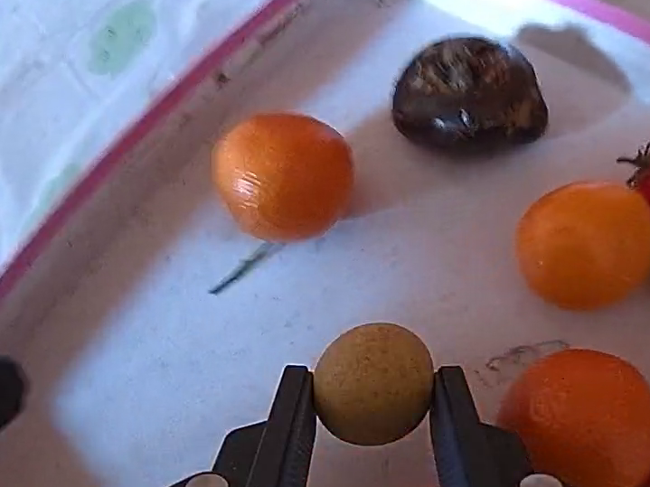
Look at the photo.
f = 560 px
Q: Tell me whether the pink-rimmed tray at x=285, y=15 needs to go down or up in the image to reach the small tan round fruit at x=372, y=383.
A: Down.
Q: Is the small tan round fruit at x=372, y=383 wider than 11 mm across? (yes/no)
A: Yes.
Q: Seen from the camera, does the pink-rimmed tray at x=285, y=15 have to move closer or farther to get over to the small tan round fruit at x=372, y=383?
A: Closer.
